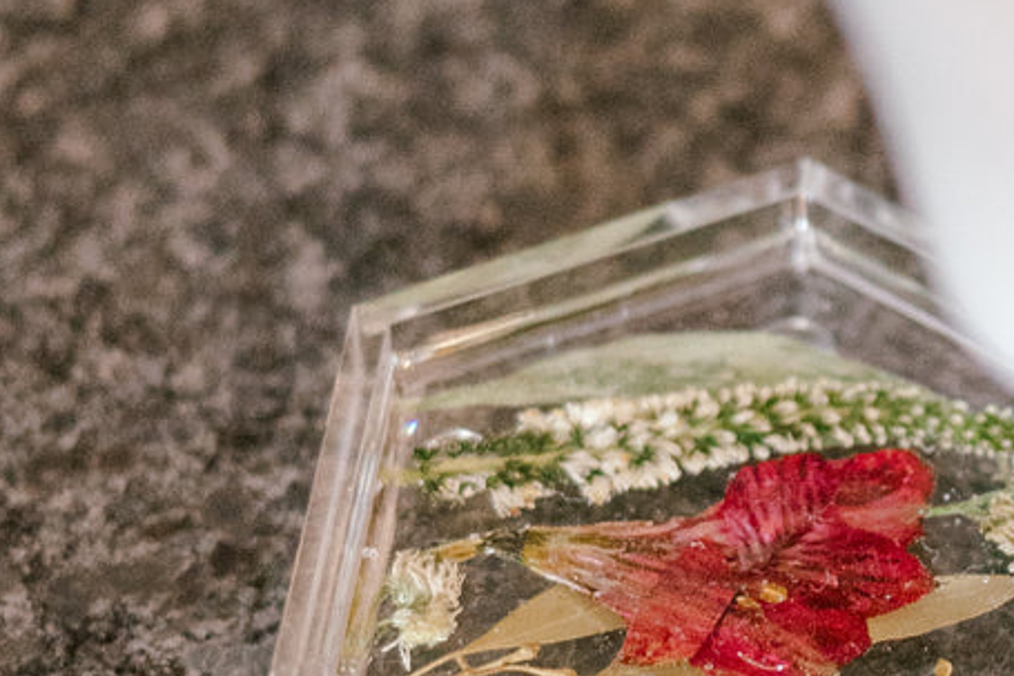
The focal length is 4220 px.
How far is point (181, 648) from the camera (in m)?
0.522
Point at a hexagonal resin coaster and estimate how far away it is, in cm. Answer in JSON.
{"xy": [734, 619], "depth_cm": 50.6}
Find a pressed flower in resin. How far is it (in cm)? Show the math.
Pixel: (758, 572)
Endpoints: (535, 572), (917, 529)
Span in pixels = √((917 − 535)² + (572 − 529)²) = 384 px
Real span ≈ 4.7 cm
Depth = focal length × real span ÷ span in pixels = 4220 × 4.7 ÷ 384 = 51.7 cm
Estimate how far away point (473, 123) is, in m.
0.600
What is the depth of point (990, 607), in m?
0.510
